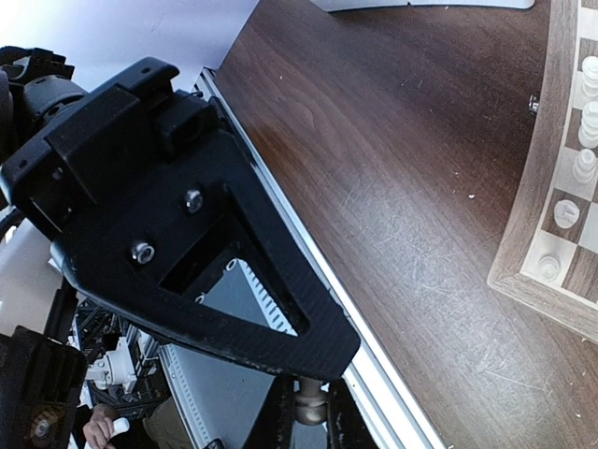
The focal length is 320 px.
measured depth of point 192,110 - 85 mm.
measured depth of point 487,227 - 226 mm.
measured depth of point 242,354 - 75 mm.
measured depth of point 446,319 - 245 mm.
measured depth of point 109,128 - 69 mm.
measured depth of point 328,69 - 360 mm.
